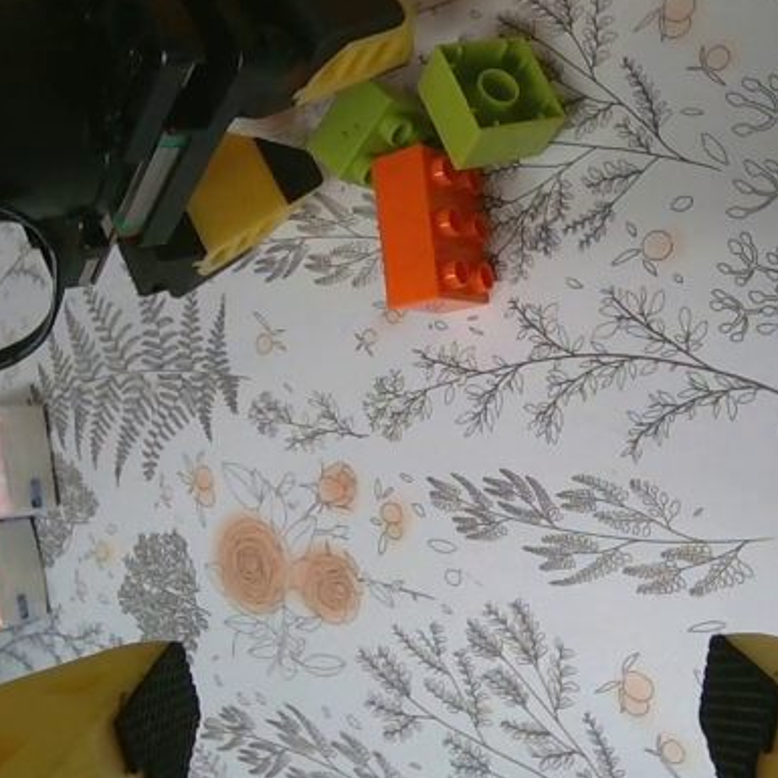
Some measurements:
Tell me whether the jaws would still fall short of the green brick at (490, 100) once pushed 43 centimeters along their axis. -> no
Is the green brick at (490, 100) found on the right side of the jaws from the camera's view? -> yes
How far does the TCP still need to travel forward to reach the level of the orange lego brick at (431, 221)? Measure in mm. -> Around 166 millimeters forward.
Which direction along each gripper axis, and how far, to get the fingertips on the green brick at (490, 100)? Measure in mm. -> It's 15 millimeters right, 47 millimeters up and 173 millimeters forward.
